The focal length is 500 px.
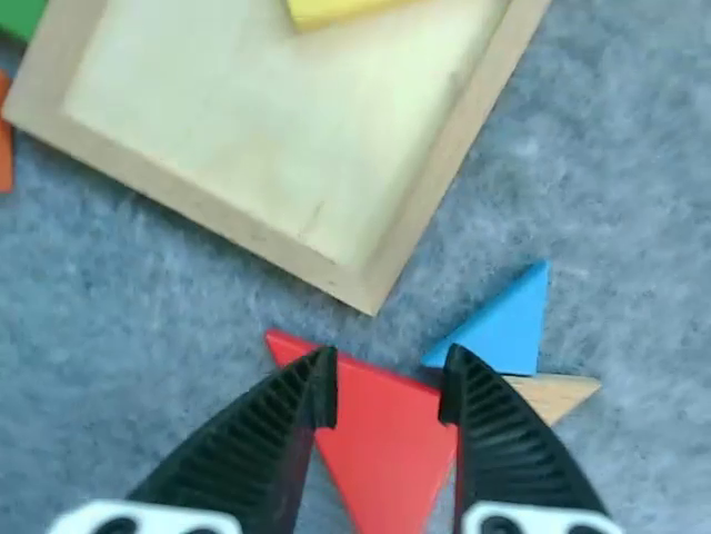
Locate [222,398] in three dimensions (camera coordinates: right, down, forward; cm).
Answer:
(-4.6, 4.1, 15.8)

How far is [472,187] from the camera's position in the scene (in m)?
0.149

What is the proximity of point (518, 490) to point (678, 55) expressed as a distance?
0.442ft

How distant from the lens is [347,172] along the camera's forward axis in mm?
146

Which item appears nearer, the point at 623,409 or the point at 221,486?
the point at 221,486

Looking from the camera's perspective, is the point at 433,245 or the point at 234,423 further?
the point at 433,245

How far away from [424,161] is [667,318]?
0.089m

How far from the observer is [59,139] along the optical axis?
0.140 m

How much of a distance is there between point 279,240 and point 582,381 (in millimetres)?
100

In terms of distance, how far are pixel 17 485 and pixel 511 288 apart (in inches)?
6.64

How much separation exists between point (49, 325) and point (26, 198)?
3.9cm

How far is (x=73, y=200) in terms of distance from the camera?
5.89 inches

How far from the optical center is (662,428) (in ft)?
0.523

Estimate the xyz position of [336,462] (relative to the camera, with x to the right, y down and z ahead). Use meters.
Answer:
(-0.010, 0.062, 0.159)

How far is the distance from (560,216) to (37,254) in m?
0.158

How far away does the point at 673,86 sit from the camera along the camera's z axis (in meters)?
0.147

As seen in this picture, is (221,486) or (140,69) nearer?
(221,486)

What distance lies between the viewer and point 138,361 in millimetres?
155

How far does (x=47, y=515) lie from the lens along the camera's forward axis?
0.531 ft

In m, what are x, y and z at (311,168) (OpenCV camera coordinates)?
(-0.017, -0.029, 0.146)

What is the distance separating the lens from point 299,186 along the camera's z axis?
0.147m
